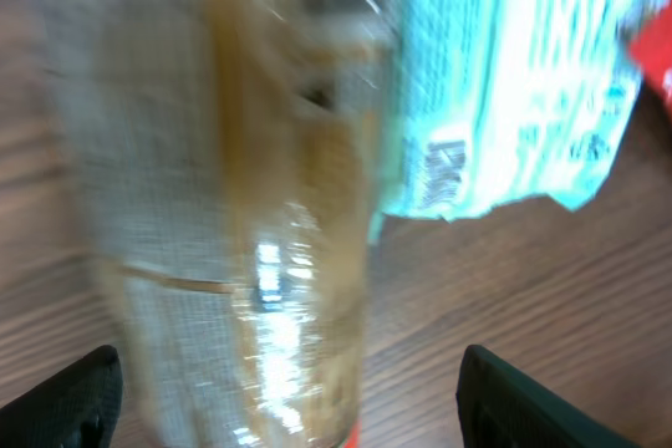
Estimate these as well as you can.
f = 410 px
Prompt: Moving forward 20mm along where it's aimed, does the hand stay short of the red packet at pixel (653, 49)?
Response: yes

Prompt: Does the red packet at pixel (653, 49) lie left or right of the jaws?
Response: Going by the photo, right.

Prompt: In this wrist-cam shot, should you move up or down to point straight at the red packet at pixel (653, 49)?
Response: The gripper should go up.

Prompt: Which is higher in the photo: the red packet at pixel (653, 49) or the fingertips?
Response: The red packet at pixel (653, 49) is higher in the photo.

